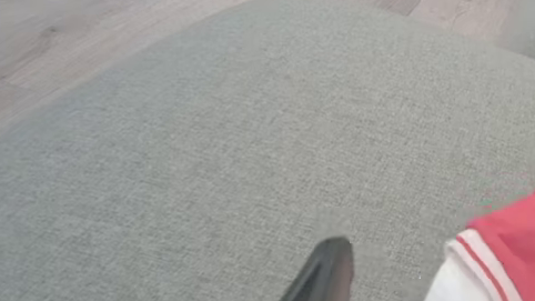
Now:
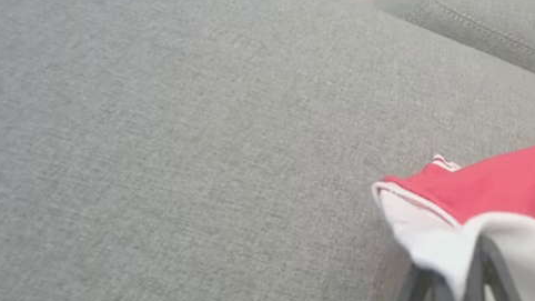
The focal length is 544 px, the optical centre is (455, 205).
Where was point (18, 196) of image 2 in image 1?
[239, 264]
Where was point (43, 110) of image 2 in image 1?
[252, 182]
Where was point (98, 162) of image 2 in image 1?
[300, 230]
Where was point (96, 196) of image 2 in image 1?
[301, 262]
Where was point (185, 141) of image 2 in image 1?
[370, 206]
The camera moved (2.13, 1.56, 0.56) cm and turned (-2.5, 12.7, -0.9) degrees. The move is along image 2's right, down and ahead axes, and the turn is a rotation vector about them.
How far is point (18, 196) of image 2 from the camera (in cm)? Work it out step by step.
In image 1: (239, 264)
Lens distortion: too large to triangulate
Estimated depth ≈ 18.0 cm
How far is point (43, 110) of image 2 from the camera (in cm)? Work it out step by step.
In image 1: (252, 182)
Lens distortion: too large to triangulate
Estimated depth ≈ 21.0 cm
